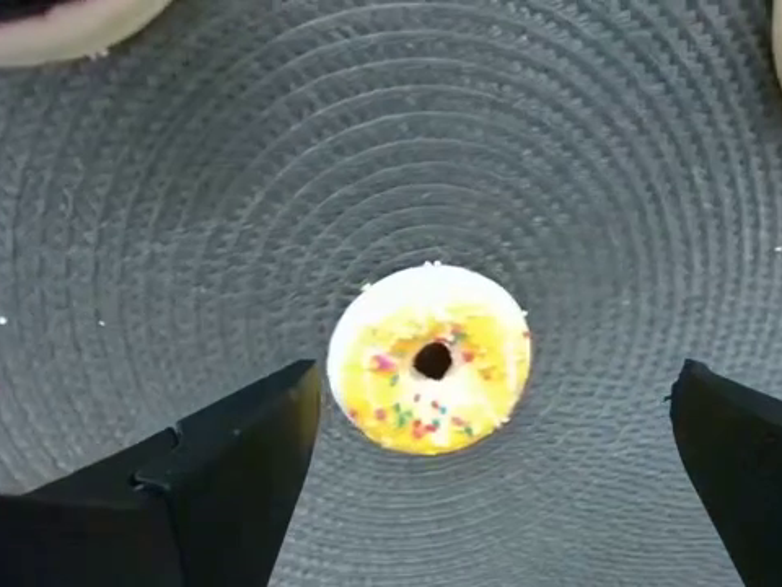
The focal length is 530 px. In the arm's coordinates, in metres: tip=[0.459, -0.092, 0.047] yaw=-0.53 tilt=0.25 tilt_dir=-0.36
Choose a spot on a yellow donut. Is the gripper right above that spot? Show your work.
Yellow donut: at (429, 359)
Going straight down, the gripper lands at: (488, 368)
Gap right in the image ≈ -0.012 m
Gap up in the image ≈ 0.001 m
Image right, in the arm's axes = (cos(yaw), sin(yaw)) = (cos(-0.53), sin(-0.53)) = (0.863, -0.506)
Image up, in the arm's axes = (-sin(yaw), cos(yaw)) = (0.506, 0.863)
Move = gap right × image right + gap up × image up = -0.012 × (0.863, -0.506) + 0.001 × (0.506, 0.863) = (-0.010, 0.007) m
Goal = tip + move = (0.459, -0.092) + (-0.010, 0.007) = (0.449, -0.085) m
Distance to move = √((-0.010)² + 0.007²) = 0.012 m
Lined up (within 0.02 m)? 0.012 < 0.02, so yes
